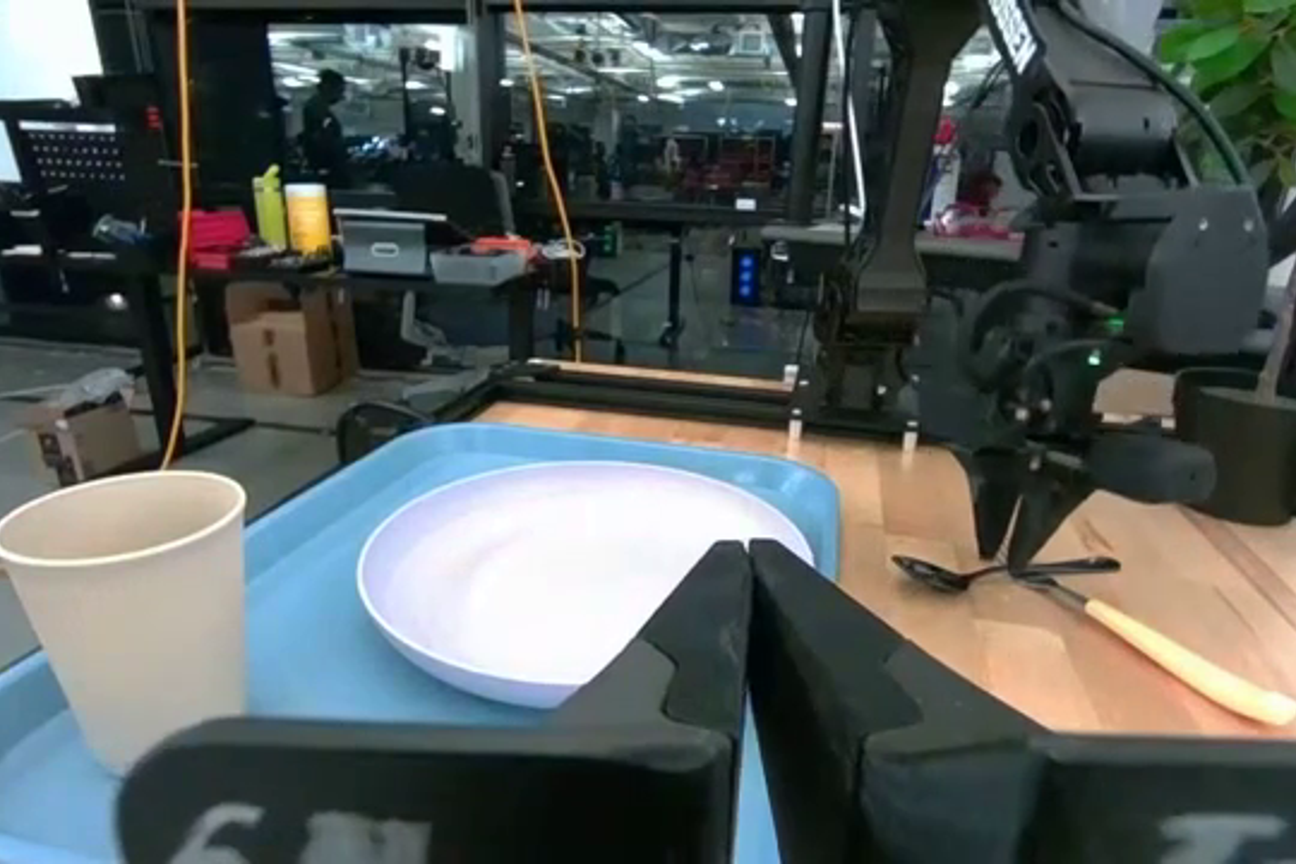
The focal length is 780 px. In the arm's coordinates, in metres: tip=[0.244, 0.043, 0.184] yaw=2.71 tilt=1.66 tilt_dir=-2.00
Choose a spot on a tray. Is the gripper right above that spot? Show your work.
Tray: pixel (3, 790)
Where the gripper would land: below the image
Error right in the image: about -0.263 m
Error up in the image: about 0.157 m
Image right, in the arm's axes = (cos(yaw), sin(yaw)) = (cos(2.71), sin(2.71)) = (-0.908, 0.418)
Image up, in the arm's axes = (-sin(yaw), cos(yaw)) = (-0.418, -0.908)
Move = error right * image right + error up * image up = -0.263 * (-0.908, 0.418) + 0.157 * (-0.418, -0.908) = (0.173, -0.252) m
Target = tip + move = (0.244, 0.043) + (0.173, -0.252) = (0.417, -0.209) m
Length of the move = sqrt(0.173^2 + (-0.252)^2) = 0.306 m
Lined up (within 0.02 m)? 0.306 >= 0.02, so no
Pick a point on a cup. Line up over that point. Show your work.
Cup: pixel (138, 560)
Where the gripper would land: below the image
Error right in the image: about -0.196 m
Error up in the image: about 0.153 m
Image right, in the arm's axes = (cos(yaw), sin(yaw)) = (cos(2.71), sin(2.71)) = (-0.908, 0.418)
Image up, in the arm's axes = (-sin(yaw), cos(yaw)) = (-0.418, -0.908)
Move = error right * image right + error up * image up = -0.196 * (-0.908, 0.418) + 0.153 * (-0.418, -0.908) = (0.114, -0.221) m
Target = tip + move = (0.244, 0.043) + (0.114, -0.221) = (0.358, -0.178) m
Length of the move = sqrt(0.114^2 + (-0.221)^2) = 0.249 m
Lined up already (within 0.02 m)? 0.249 >= 0.02, so no
